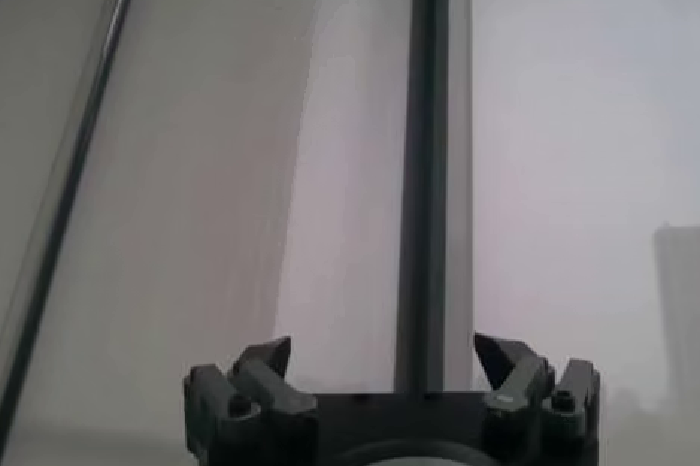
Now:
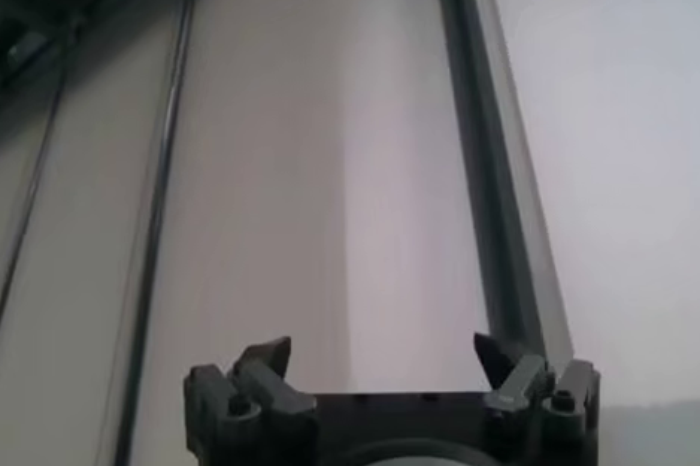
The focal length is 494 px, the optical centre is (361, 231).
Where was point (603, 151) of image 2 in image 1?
[538, 149]
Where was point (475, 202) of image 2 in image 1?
[409, 175]
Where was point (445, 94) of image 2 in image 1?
[401, 60]
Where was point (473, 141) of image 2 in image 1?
[419, 114]
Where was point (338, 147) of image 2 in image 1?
[285, 92]
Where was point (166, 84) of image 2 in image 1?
out of view
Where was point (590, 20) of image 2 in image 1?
[554, 14]
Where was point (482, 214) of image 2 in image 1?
[413, 188]
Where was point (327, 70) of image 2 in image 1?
[288, 8]
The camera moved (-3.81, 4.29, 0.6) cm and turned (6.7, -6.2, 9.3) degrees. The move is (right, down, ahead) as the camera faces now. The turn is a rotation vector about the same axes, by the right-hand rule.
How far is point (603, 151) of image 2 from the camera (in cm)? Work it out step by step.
Match in image 1: (538, 149)
Lens distortion: small
Corrected for the turn = (538, 149) rotated by (-6.7, 6.2, -9.3) degrees = (586, 172)
Disparity in y = 172 - 151 = 21 px
Pixels from centre = 172 - 231 = -59 px
Depth = (focal length * move down - pixels from centre * move ahead) / disparity = (494 * 4.29 - (-59) * 0.6) / 21 = (2119.26 - (-35.4)) / 21 = 2154.66 / 21 = 102.6 cm
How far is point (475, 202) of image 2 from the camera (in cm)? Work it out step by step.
Match in image 1: (409, 175)
Lens distortion: small
Corrected for the turn = (409, 175) rotated by (-6.7, 6.2, -9.3) degrees = (458, 221)
Disparity in y = 221 - 202 = 19 px
Pixels from centre = 221 - 231 = -10 px
Depth = (focal length * move down - pixels from centre * move ahead) / disparity = (494 * 4.29 - (-10) * 0.6) / 19 = (2119.26 - (-6)) / 19 = 2125.26 / 19 = 111.9 cm
